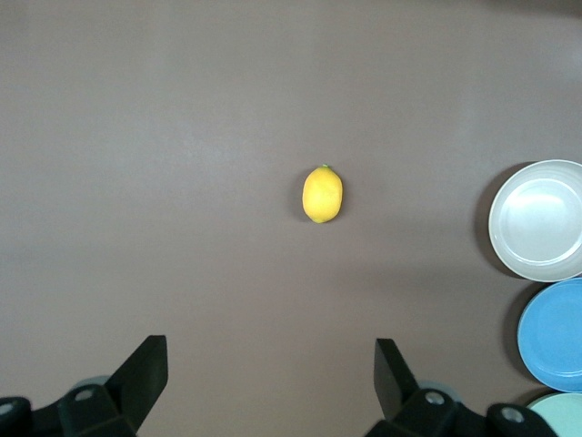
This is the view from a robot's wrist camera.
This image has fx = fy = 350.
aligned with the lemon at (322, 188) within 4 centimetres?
nope
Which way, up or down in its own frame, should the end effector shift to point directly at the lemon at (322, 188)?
up
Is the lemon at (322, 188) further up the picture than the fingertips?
yep
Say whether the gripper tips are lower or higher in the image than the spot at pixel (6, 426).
higher
